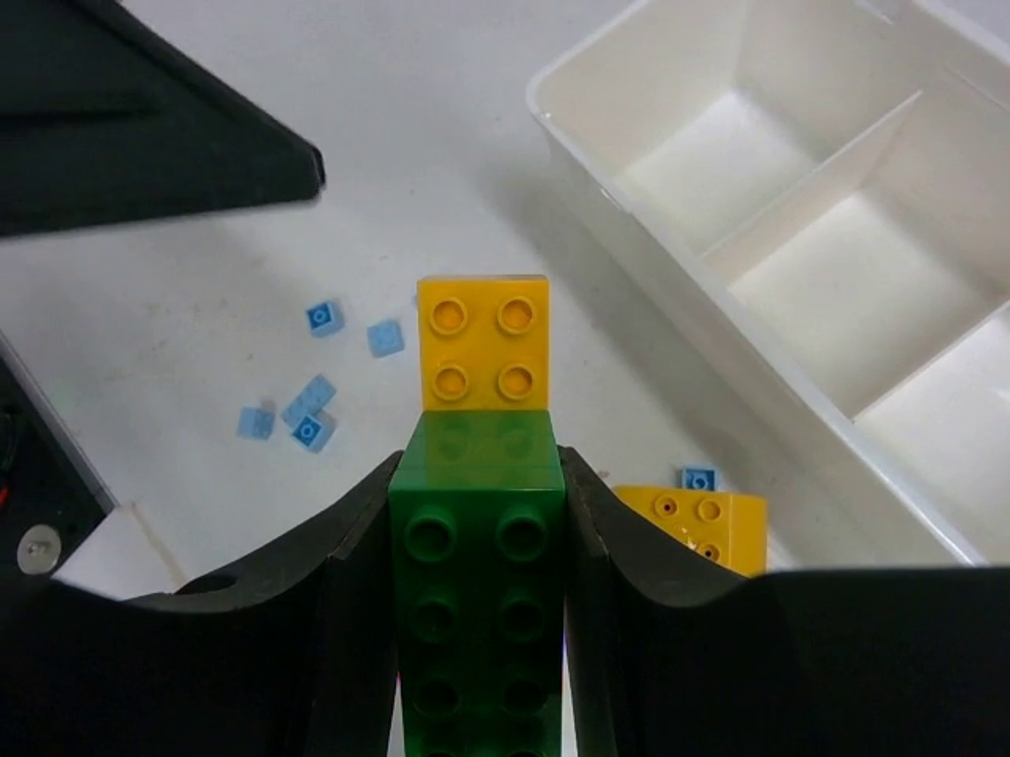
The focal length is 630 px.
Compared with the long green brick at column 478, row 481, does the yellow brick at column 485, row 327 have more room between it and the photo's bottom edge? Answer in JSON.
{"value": "yes"}
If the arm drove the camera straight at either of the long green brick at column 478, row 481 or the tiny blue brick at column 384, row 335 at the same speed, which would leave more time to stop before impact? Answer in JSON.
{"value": "the tiny blue brick"}
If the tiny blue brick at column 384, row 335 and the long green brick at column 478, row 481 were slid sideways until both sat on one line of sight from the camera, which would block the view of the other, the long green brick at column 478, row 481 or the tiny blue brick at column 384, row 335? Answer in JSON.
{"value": "the long green brick"}
